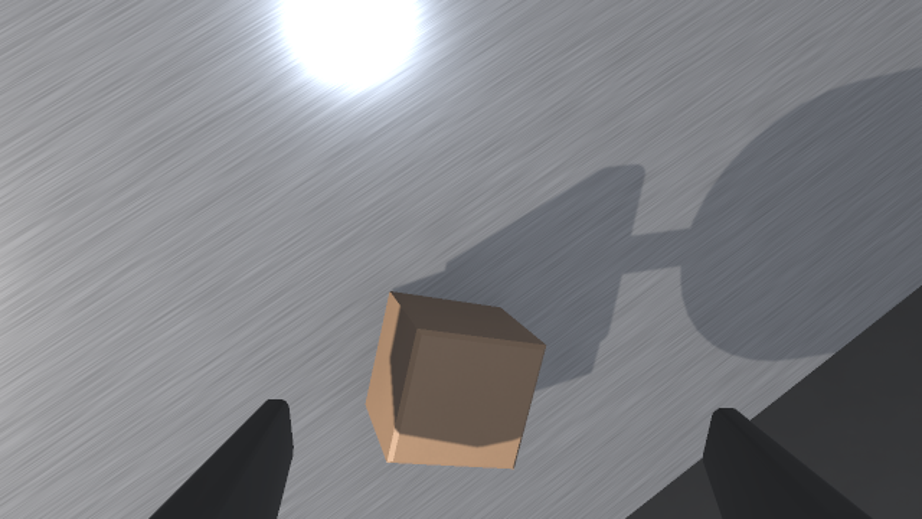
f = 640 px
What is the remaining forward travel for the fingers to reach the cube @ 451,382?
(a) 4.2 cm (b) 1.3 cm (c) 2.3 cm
(c)
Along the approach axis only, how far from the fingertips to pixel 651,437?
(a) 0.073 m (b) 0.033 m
(a)
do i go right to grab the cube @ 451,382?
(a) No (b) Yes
(a)
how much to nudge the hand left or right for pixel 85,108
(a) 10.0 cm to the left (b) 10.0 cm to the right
(a)
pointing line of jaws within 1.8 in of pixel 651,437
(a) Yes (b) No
(b)
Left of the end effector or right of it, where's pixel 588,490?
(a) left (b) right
(b)
